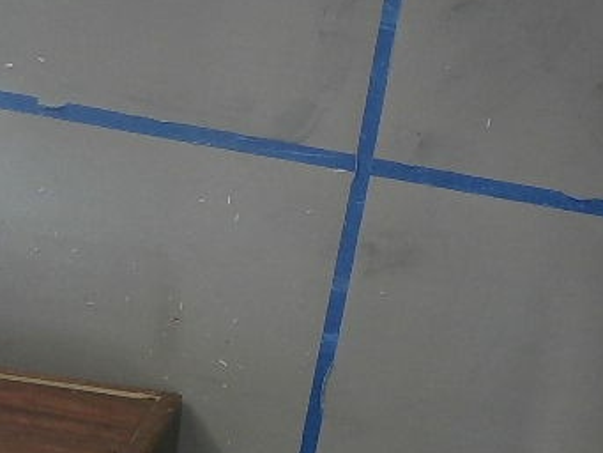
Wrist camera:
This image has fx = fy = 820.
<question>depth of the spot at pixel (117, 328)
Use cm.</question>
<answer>~48.7 centimetres.</answer>
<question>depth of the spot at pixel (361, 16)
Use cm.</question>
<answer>~47.0 centimetres.</answer>
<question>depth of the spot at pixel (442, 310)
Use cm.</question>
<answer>~48.2 centimetres.</answer>
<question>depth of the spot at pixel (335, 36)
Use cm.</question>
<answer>~47.1 centimetres.</answer>
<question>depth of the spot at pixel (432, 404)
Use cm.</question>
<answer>~48.7 centimetres.</answer>
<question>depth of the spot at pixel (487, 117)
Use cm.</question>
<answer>~47.3 centimetres.</answer>
